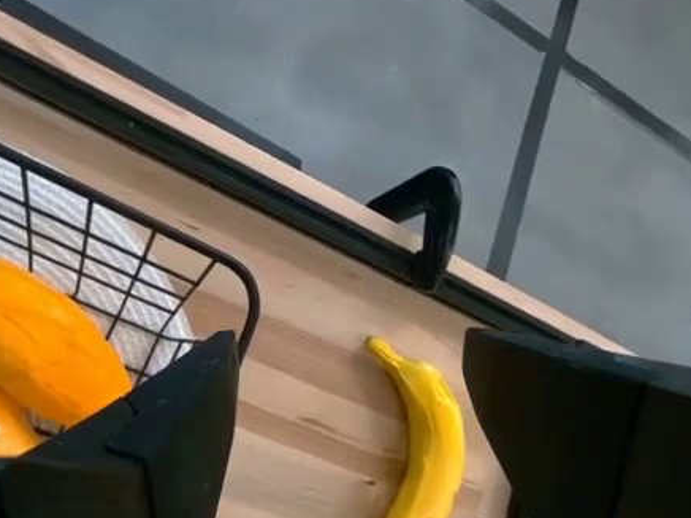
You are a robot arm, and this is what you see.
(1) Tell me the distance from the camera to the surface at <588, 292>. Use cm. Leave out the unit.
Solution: 174
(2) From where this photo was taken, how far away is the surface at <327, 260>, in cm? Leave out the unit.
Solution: 39
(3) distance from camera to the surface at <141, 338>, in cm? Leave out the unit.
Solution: 32
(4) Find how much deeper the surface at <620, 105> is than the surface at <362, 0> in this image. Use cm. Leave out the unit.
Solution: 44
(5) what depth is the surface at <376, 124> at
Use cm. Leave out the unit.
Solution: 150
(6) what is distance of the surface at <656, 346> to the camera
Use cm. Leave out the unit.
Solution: 183
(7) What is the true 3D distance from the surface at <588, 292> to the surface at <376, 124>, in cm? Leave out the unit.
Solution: 90
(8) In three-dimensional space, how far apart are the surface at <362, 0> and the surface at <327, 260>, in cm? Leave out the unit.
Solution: 142
